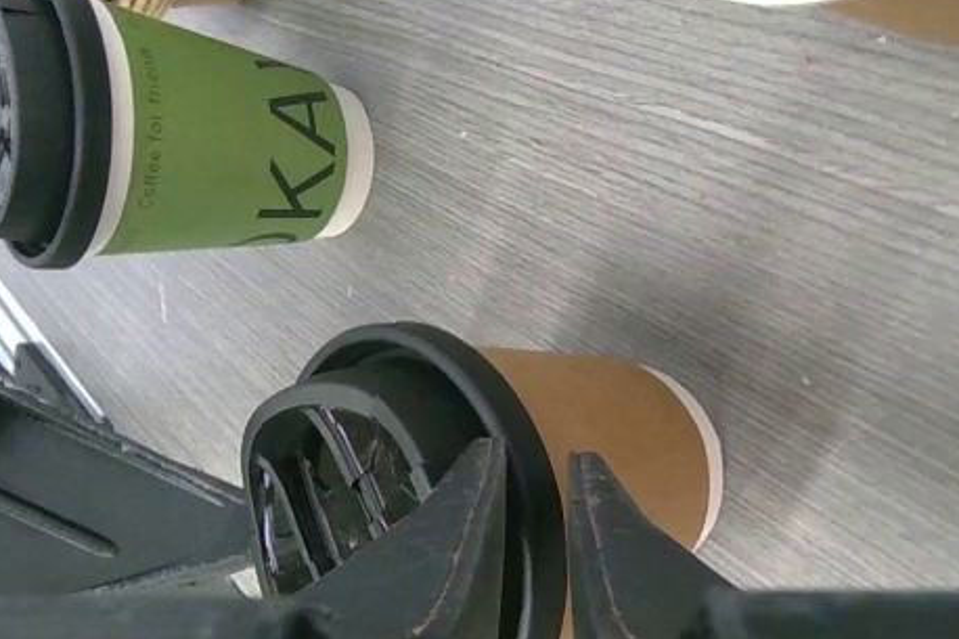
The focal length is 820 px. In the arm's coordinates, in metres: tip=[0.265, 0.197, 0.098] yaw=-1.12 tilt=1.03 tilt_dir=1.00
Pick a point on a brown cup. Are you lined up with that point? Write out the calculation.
Brown cup: pixel (614, 409)
Going straight down, the gripper lands at: (536, 470)
Offset right in the image ≈ -0.013 m (measured parallel to the ground, though from here the point appears right of the landing spot)
Offset up in the image ≈ 0.007 m
Image right, in the arm's axes = (cos(yaw), sin(yaw)) = (cos(-1.12), sin(-1.12)) = (0.436, -0.900)
Image up, in the arm's axes = (-sin(yaw), cos(yaw)) = (0.900, 0.436)
Move = offset right × image right + offset up × image up = -0.013 × (0.436, -0.900) + 0.007 × (0.900, 0.436) = (0.001, 0.015) m
Goal = tip + move = (0.265, 0.197) + (0.001, 0.015) = (0.266, 0.212) m
Length of the move = √(0.001² + 0.015²) = 0.015 m
Lined up (within 0.02 m)? 0.015 < 0.02, so yes
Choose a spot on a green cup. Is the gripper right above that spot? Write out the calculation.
Green cup: pixel (112, 130)
Going straight down, the gripper lands at: (536, 470)
Offset right in the image ≈ -0.147 m
Offset up in the image ≈ 0.081 m
Image right, in the arm's axes = (cos(yaw), sin(yaw)) = (cos(-1.12), sin(-1.12)) = (0.436, -0.900)
Image up, in the arm's axes = (-sin(yaw), cos(yaw)) = (0.900, 0.436)
Move = offset right × image right + offset up × image up = -0.147 × (0.436, -0.900) + 0.081 × (0.900, 0.436) = (0.009, 0.168) m
Goal = tip + move = (0.265, 0.197) + (0.009, 0.168) = (0.274, 0.365) m
Length of the move = √(0.009² + 0.168²) = 0.168 m
Lined up (within 0.02 m)? 0.168 ≥ 0.02, so no
